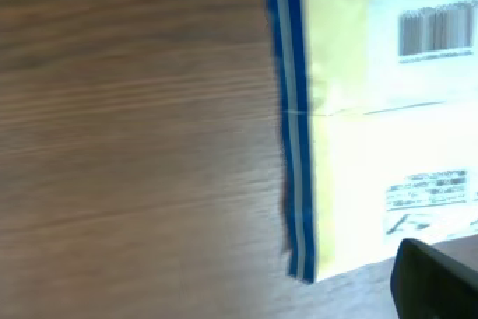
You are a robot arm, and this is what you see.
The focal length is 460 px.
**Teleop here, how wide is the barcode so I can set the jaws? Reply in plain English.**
Close to 14mm.

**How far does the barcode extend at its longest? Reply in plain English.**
Around 26mm, longest side.

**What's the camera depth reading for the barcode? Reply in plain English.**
Roughly 152mm.

